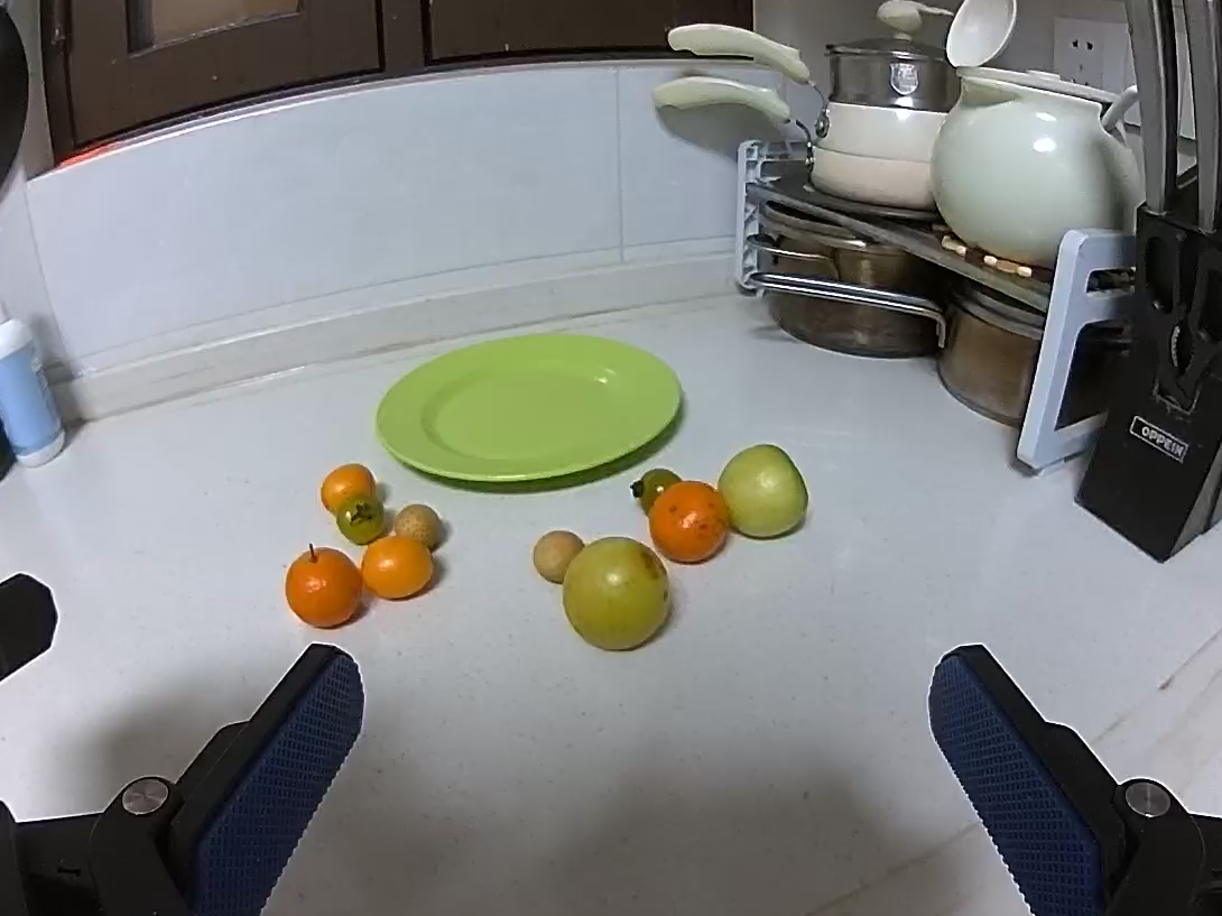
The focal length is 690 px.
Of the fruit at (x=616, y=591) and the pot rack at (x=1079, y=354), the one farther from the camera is the pot rack.
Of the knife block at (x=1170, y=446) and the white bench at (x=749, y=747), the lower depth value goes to the white bench.
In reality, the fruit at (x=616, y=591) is 2 in wide.
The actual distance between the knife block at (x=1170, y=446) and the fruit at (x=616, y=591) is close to 13 in.
